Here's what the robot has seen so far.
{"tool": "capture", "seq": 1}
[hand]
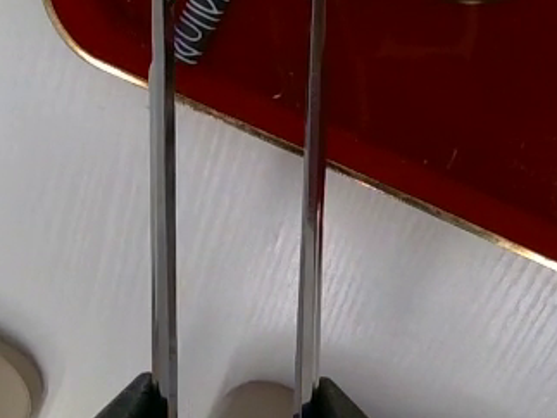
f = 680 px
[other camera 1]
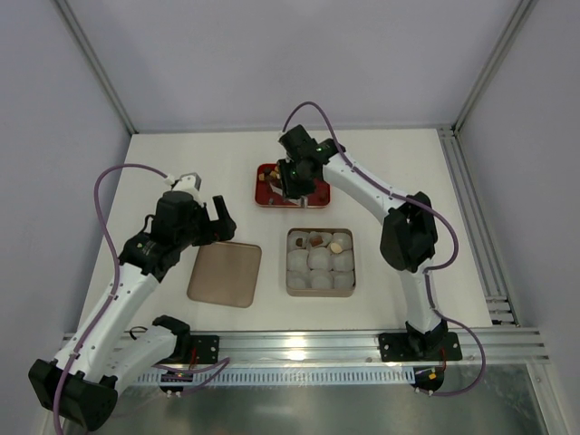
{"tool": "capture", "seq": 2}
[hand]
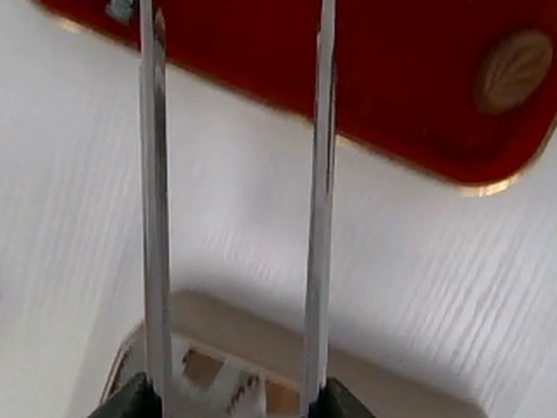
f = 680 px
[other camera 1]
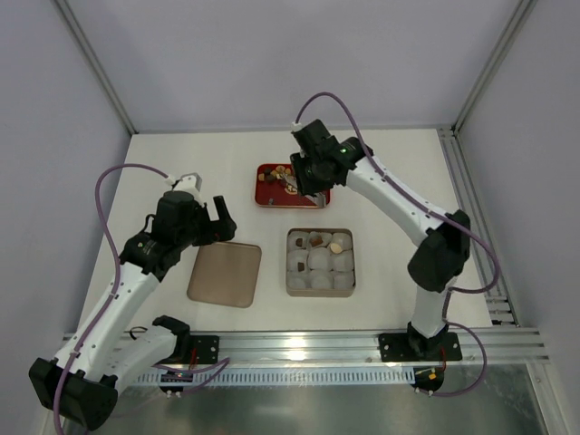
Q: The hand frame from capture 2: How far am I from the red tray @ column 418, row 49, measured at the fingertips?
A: About 20.4 cm.
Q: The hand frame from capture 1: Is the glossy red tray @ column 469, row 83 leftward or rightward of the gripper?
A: I'm going with right.
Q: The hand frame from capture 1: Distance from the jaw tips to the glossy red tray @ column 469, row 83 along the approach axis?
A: The glossy red tray @ column 469, row 83: 11.0 cm.
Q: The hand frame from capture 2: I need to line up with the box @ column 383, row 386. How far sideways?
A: About 6.5 cm to the right, I think.
